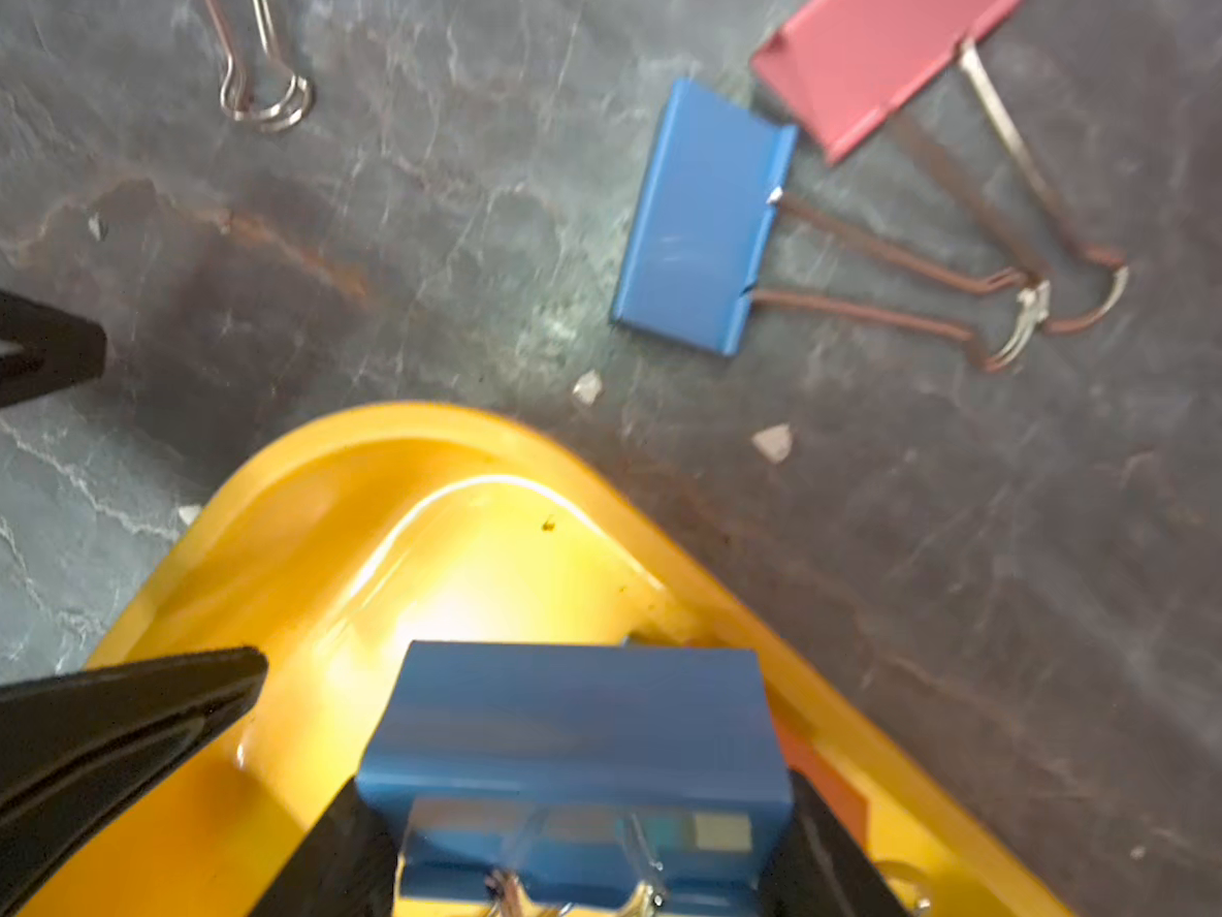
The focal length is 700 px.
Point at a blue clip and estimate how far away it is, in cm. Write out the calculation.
Pixel: (722, 154)
Opposite edges: (639, 198), (768, 235)
Span in the image = sqrt((768 - 639)**2 + (235 - 198)**2) = 134 px
Physical span ~ 3.1 cm
Depth = focal length * physical span / span in the image = 700 * 3.1 / 134 = 16.2 cm
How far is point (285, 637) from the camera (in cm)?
18.5
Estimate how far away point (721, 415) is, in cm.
17.5
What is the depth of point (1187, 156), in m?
0.16
